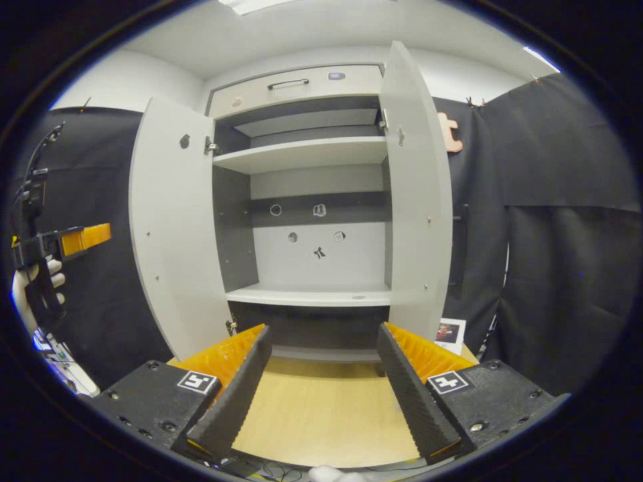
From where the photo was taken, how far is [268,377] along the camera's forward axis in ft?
2.169

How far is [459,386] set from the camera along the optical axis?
0.175 ft

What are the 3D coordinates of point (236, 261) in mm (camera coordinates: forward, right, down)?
(709, -297, 80)

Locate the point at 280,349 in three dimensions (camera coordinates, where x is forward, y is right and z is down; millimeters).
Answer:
(674, -149, 441)

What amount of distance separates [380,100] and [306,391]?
3.467 feet

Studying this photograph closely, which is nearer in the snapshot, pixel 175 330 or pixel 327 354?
pixel 175 330

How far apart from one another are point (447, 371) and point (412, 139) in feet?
1.068

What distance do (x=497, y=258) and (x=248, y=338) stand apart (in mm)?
1240

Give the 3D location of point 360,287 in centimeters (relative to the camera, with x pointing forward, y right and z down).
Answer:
(72.3, 13.4, 18.4)

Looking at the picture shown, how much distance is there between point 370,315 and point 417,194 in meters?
0.616

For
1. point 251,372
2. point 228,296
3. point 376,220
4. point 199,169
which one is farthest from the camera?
point 376,220

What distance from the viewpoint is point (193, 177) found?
45.4 centimetres

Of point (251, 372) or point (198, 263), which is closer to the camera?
point (251, 372)

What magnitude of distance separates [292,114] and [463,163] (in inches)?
34.27

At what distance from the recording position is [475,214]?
34.61 inches

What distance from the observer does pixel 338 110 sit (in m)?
0.554

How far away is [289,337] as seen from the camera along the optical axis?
2.392 ft

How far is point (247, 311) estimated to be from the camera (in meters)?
0.754

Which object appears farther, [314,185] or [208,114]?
[314,185]

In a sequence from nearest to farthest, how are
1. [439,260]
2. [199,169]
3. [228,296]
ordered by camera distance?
[439,260], [199,169], [228,296]

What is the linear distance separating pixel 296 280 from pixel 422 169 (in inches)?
28.70

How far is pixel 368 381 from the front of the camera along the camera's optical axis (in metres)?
0.603

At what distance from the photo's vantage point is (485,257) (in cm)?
88.7
